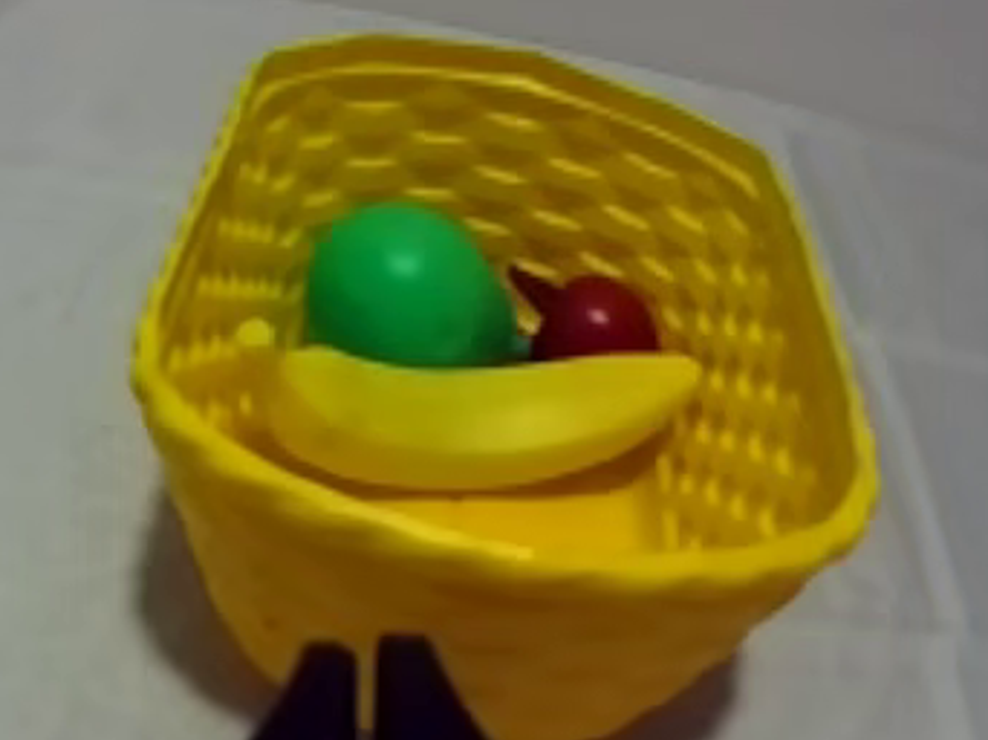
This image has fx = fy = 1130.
Q1. For a two-finger grasp, how wide is the green fruit?
A) 4.1 centimeters B) 16.2 centimeters C) 6.5 centimeters D) 10.2 centimeters
A1. C) 6.5 centimeters

Q2. Looking at the picture, what's the actual width of the yellow toy banana?
A) 6.4 centimeters B) 2.1 centimeters C) 3.7 centimeters
A2. C) 3.7 centimeters

